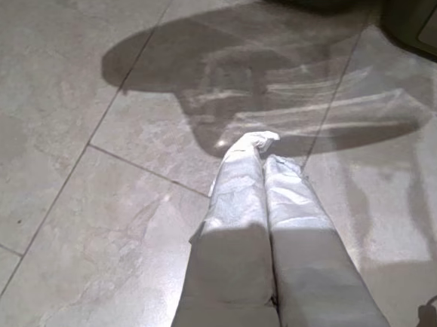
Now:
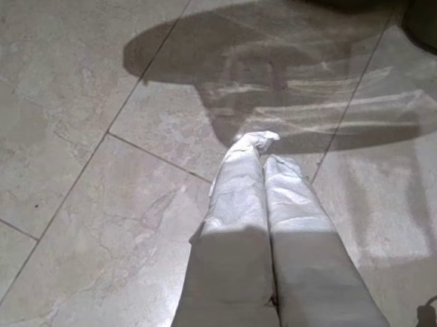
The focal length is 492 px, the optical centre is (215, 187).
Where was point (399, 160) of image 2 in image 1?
[381, 160]
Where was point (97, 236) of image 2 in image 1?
[82, 249]
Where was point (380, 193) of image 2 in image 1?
[363, 194]
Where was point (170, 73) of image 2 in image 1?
[150, 82]
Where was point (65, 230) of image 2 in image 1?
[49, 245]
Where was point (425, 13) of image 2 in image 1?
[401, 13]
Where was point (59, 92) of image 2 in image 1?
[38, 105]
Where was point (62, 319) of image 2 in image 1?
out of view
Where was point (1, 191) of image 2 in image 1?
out of view
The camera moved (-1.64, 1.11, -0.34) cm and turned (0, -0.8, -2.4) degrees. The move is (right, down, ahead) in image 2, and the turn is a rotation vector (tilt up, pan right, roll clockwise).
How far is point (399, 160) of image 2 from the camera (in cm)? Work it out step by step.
Same point in image 1: (381, 160)
Lens distortion: small
Without the rotation = (381, 160) rotated by (0, 0.8, 2.4) degrees = (390, 167)
Shift in x = 390 - 399 = -9 px, too small to triangulate
Depth ≈ 78.6 cm
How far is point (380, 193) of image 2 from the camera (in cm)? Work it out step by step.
Same point in image 1: (363, 194)
Lens distortion: small
Without the rotation = (363, 194) rotated by (0, 0.8, 2.4) degrees = (370, 200)
Shift in x = 370 - 380 = -10 px
Pixels from centre = 370 - 215 = 155 px
Depth = (focal length * move right - pixels from centre * move ahead) / shift = (492 * (-1.64) - 155 * (-0.34)) / (-10) = (-806.88 - (-52.7)) / (-10) = -754.18 / (-10) = 75.4 cm
